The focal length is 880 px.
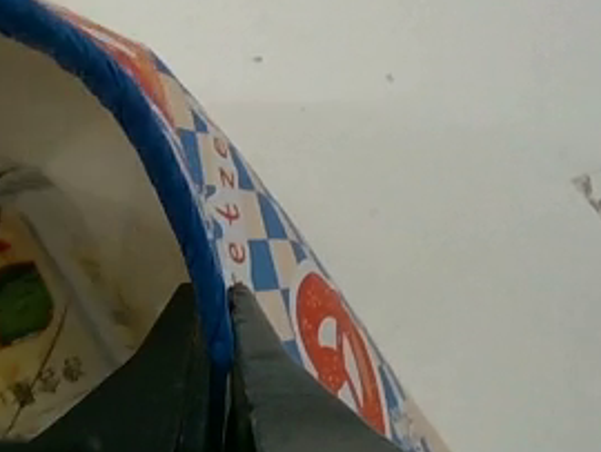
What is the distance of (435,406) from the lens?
1.438ft

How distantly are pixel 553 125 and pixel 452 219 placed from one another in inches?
3.43

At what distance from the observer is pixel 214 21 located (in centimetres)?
50.4

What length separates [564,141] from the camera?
506 mm

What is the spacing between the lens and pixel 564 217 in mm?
488

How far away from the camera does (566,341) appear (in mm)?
461

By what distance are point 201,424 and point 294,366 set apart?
0.067 feet

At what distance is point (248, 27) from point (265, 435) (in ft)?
1.455

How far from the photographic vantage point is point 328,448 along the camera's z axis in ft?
0.113

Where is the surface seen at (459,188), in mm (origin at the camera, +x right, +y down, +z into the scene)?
(86, -21, 485)

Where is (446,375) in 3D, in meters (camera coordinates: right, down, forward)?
(0.071, 0.073, 0.445)

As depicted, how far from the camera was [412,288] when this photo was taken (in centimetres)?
46.0

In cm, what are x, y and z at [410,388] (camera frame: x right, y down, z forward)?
(5.3, 7.9, 44.0)

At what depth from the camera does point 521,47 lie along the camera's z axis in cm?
52.6

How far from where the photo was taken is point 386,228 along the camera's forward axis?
0.470m
